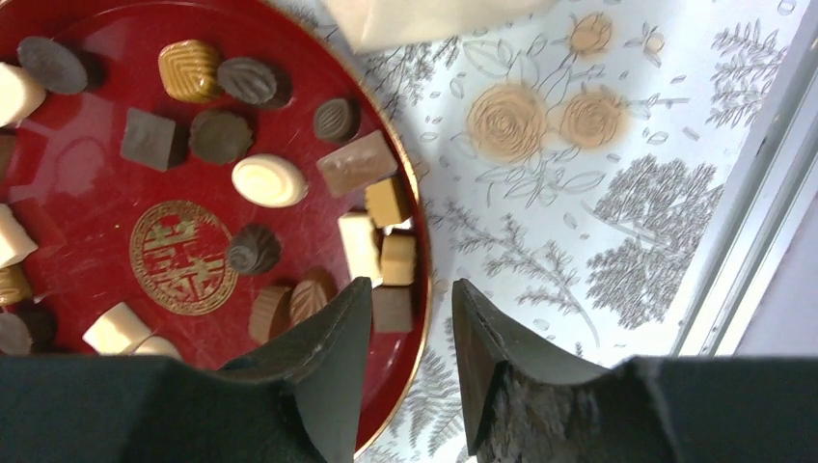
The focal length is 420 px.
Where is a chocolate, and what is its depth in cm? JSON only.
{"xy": [154, 149], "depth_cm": 21.4}
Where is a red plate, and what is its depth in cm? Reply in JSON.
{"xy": [89, 202], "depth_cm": 24.6}
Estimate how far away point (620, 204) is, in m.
0.21
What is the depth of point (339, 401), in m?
0.09
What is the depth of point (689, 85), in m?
0.20
